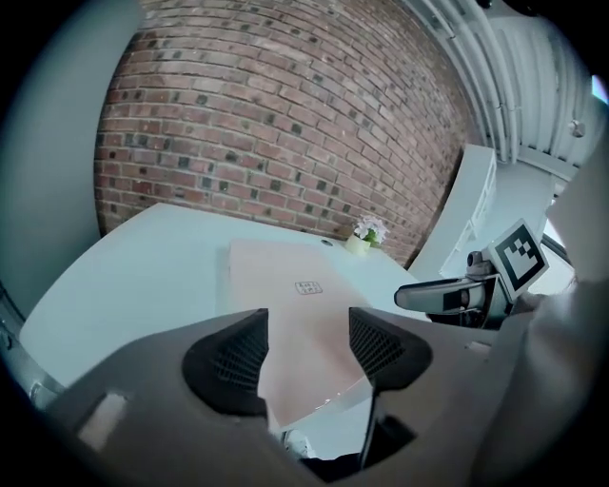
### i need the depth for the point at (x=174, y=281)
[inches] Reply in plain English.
The point at (x=174, y=281) sits about 8.1 in away.

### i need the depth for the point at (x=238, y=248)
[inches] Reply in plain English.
The point at (x=238, y=248) sits about 10.6 in away.

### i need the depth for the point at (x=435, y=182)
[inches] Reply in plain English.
The point at (x=435, y=182) sits about 32.5 in away.

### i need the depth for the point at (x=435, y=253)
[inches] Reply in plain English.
The point at (x=435, y=253) sits about 37.3 in away.

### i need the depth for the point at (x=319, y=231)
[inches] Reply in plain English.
The point at (x=319, y=231) sits about 28.0 in away.

